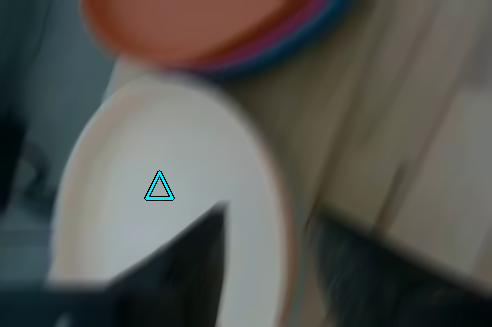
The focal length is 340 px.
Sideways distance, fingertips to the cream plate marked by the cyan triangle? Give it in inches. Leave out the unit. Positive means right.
-2.8
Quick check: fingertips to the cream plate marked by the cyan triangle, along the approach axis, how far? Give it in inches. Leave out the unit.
4.8
